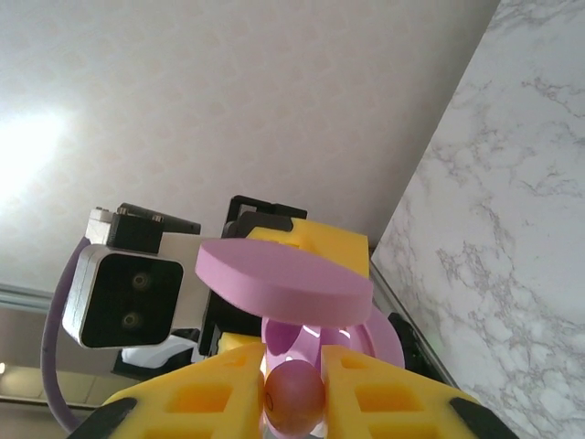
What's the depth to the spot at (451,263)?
20.8 in
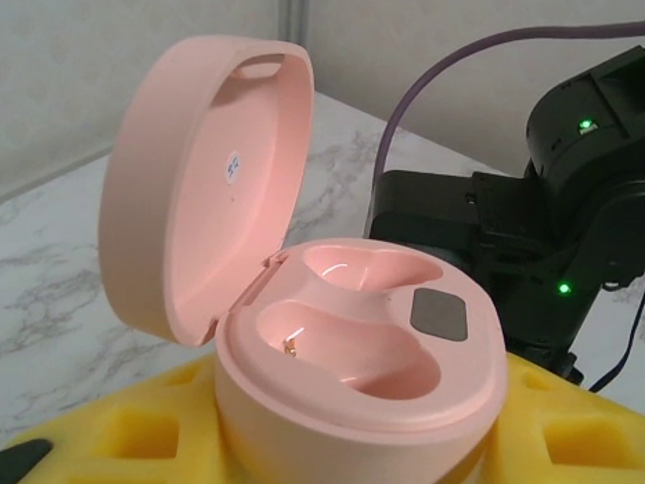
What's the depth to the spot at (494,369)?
2.9 in
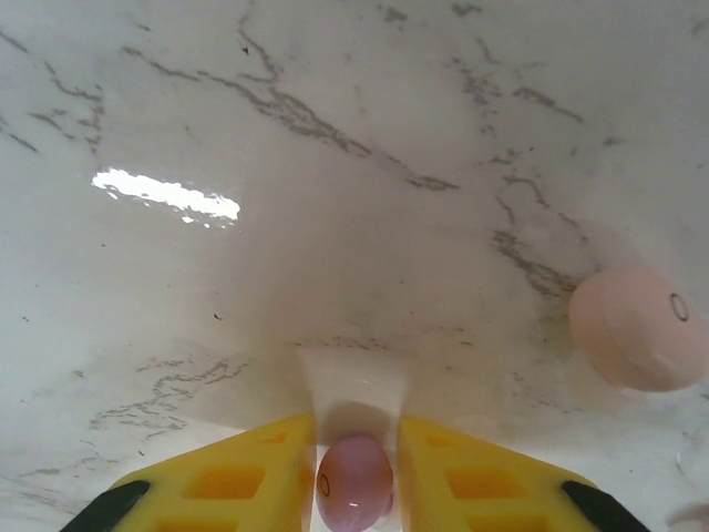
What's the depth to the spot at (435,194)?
2.5 in
